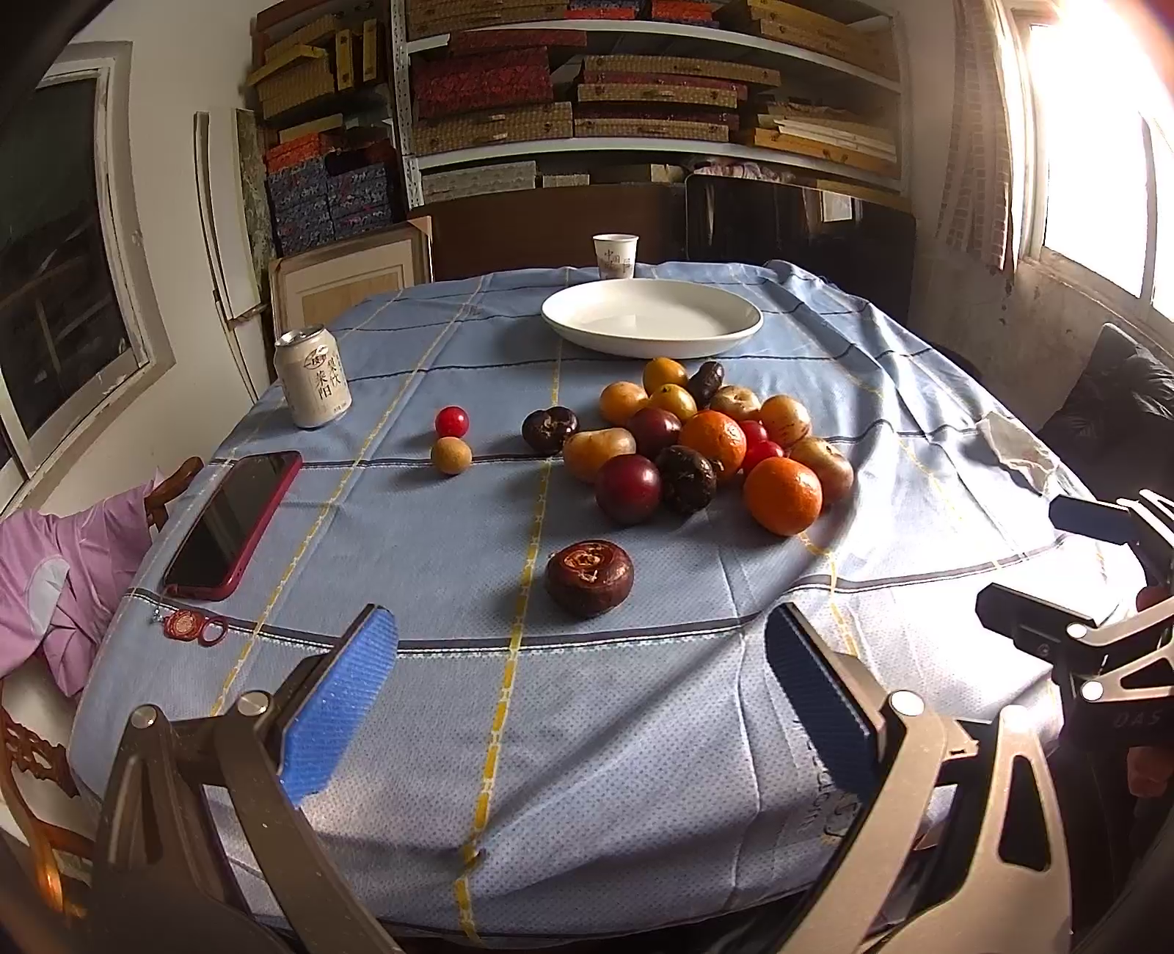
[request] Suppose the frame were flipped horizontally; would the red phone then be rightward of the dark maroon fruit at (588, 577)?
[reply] Yes
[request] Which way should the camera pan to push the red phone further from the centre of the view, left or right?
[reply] Right
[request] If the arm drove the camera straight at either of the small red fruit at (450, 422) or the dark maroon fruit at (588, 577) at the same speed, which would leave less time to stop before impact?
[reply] The dark maroon fruit
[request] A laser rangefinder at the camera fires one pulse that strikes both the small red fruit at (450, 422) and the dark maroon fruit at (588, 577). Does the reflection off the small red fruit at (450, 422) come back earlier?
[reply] No
